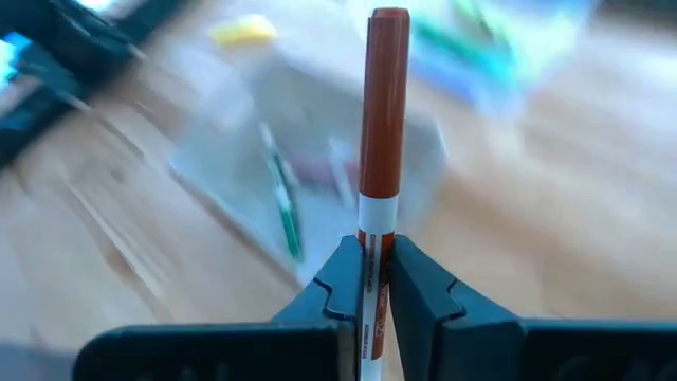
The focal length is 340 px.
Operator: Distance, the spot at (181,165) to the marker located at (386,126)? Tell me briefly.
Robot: They're about 357 millimeters apart.
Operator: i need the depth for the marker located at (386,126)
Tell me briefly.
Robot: Somewhere near 88 millimeters.
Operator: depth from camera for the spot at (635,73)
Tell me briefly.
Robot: 305 millimeters, roughly.
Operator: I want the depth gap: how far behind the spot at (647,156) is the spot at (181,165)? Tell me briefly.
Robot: 114 millimeters, approximately.
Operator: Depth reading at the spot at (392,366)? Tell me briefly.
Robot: Around 250 millimeters.
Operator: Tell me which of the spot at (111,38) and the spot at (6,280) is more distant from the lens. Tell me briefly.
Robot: Farther: the spot at (111,38)
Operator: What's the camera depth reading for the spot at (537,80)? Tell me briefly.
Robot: That's 325 millimeters.
